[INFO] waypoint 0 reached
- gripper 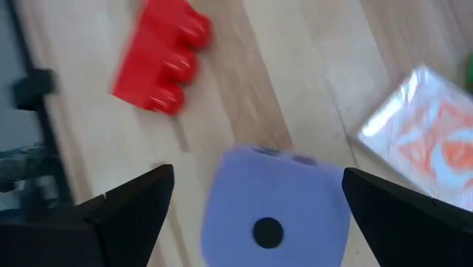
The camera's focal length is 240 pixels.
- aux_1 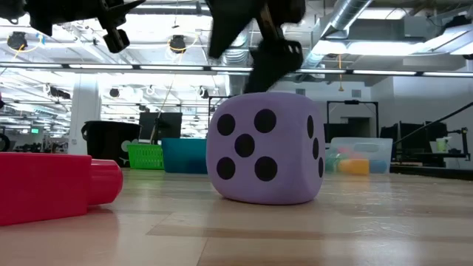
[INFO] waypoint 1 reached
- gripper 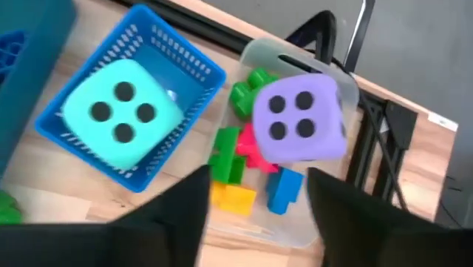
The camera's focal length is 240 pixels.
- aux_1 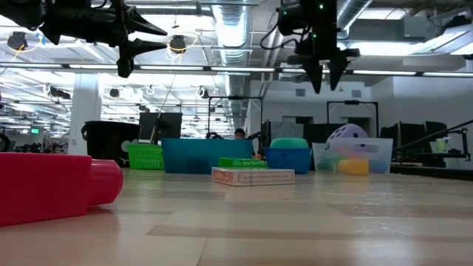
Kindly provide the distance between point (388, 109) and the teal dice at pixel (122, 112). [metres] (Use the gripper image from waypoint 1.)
0.356 m

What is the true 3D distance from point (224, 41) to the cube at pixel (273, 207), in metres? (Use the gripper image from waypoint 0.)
0.154 m

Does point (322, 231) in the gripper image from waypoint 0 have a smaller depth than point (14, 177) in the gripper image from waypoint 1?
yep

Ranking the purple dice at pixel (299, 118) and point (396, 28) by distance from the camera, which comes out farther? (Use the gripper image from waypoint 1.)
point (396, 28)

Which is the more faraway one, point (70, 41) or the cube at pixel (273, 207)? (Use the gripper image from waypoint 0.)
point (70, 41)

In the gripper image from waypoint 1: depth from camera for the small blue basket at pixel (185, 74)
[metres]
0.296 m

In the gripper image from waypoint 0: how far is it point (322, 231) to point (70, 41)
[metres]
0.297 m

